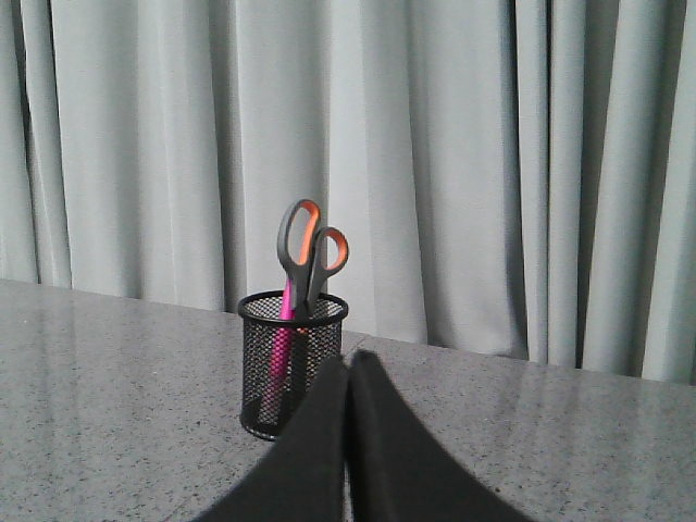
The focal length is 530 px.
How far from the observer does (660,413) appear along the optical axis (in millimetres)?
477

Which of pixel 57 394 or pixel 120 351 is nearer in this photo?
pixel 57 394

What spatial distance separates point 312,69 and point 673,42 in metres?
0.39

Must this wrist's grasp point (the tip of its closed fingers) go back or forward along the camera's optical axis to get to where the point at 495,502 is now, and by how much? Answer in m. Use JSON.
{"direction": "back", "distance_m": 0.054}

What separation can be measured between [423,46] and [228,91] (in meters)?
0.26

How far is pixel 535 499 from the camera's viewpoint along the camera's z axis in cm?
34.7

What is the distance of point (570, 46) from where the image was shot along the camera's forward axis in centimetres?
53.6

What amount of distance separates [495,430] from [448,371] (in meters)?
0.12

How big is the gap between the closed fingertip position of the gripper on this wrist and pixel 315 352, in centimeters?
29.8

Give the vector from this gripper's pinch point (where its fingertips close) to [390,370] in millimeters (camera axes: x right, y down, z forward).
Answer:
(39, 92, 430)

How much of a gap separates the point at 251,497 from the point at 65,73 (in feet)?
2.73

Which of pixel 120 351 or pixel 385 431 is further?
pixel 120 351

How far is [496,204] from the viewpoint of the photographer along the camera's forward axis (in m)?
0.61

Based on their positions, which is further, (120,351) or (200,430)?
(120,351)

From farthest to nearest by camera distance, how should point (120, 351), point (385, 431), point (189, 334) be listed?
point (189, 334) > point (120, 351) > point (385, 431)

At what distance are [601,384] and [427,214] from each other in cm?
26.3

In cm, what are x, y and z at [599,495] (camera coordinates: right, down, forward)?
(16.3, 16.2, 35.4)

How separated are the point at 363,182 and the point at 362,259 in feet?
0.31

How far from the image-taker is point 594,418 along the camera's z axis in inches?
18.30

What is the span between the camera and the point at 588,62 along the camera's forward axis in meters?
0.56

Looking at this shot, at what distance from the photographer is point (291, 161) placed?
0.68m

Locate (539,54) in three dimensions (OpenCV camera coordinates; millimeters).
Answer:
(192, -199, 548)

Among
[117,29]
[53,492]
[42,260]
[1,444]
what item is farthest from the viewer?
[42,260]

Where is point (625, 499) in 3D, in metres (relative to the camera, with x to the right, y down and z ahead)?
(0.179, 0.163, 0.351)

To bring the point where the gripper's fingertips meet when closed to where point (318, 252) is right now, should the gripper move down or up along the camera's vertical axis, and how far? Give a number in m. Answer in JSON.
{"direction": "up", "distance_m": 0.029}

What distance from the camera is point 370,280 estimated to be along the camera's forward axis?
0.65 meters

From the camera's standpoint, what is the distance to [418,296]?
25.34 inches
